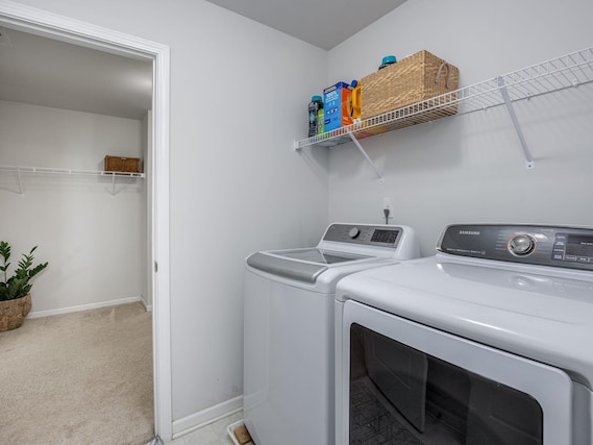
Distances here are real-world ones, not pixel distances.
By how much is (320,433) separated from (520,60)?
1.69m

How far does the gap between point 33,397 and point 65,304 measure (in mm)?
2009

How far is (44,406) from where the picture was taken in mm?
1987

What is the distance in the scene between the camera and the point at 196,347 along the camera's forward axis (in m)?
1.76

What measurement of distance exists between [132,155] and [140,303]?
199 cm

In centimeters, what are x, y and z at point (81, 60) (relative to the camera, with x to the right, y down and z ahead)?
(-174, -131, 253)

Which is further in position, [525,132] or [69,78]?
[69,78]

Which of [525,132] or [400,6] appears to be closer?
[525,132]

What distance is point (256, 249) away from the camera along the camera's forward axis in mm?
1972

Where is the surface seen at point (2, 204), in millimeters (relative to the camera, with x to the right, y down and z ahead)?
(-3256, -196, 3496)

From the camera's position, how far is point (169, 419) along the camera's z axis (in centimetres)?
166

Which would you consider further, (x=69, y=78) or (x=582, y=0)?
(x=69, y=78)

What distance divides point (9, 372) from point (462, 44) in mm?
3778

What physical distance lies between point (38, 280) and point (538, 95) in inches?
192

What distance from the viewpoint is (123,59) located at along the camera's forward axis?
8.24ft

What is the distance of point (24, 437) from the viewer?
1719 millimetres

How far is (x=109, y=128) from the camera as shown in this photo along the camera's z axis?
13.1ft

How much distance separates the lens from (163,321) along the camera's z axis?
5.44 feet

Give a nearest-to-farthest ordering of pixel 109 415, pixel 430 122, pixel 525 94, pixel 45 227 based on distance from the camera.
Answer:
pixel 525 94 → pixel 430 122 → pixel 109 415 → pixel 45 227

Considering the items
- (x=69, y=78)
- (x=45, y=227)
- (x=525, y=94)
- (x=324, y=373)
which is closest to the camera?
(x=324, y=373)

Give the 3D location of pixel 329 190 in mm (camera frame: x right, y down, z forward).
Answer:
(262, -250, 2318)

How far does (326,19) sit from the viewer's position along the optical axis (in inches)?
74.7

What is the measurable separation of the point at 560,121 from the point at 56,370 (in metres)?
3.55
